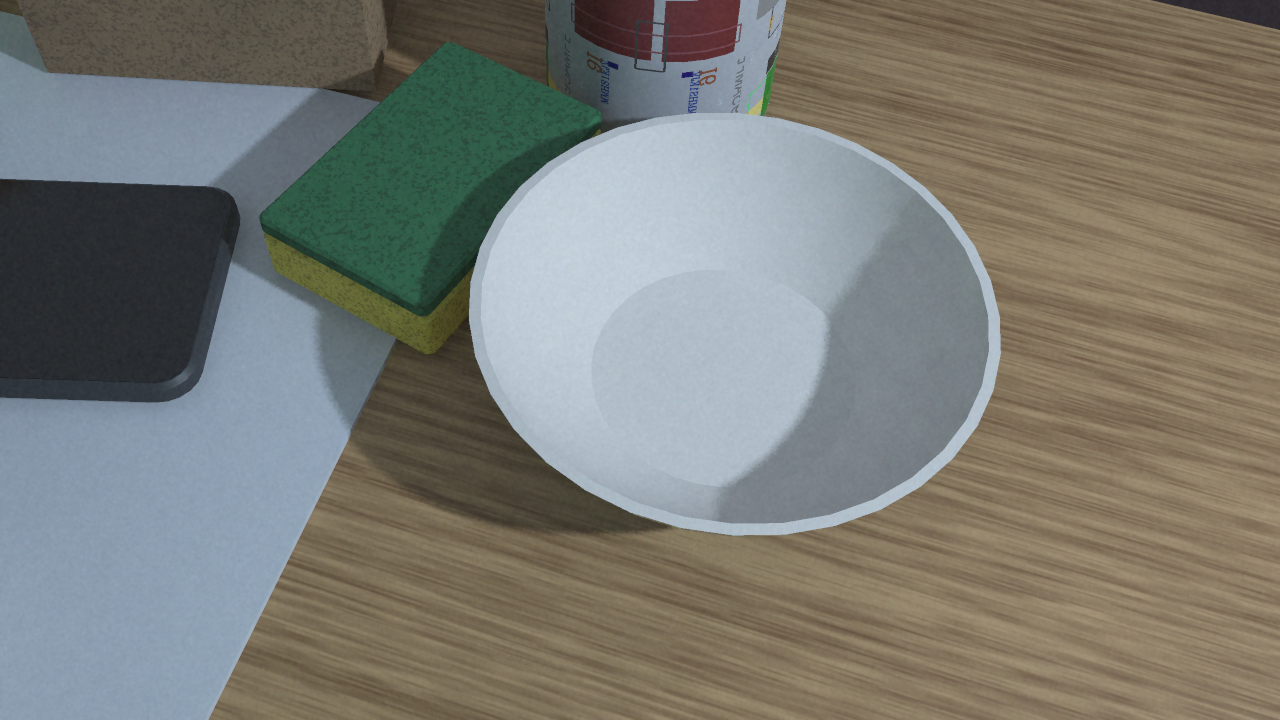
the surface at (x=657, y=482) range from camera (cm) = 33.6
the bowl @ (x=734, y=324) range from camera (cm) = 37.2
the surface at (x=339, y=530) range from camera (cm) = 33.3
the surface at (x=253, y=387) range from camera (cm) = 35.5
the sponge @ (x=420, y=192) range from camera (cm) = 36.7
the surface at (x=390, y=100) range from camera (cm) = 38.7
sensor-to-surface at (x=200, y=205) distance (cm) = 38.2
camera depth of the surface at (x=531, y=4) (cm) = 45.5
